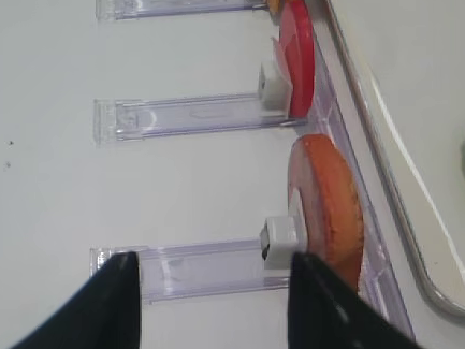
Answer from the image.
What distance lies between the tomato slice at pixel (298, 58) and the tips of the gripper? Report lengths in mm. Looks like 251 mm.
